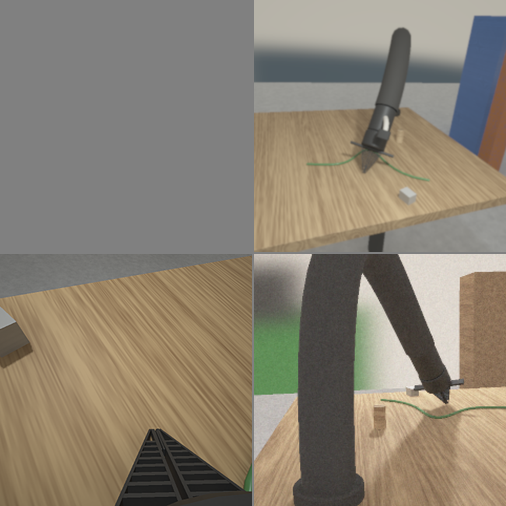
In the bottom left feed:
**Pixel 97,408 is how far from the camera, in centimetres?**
about 10.3 centimetres

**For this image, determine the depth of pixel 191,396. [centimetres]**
about 12.3 centimetres

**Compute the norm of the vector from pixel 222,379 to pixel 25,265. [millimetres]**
about 2165 millimetres

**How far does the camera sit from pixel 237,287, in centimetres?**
about 23.2 centimetres

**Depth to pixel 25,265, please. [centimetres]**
about 147.2 centimetres

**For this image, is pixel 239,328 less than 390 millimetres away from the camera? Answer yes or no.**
yes

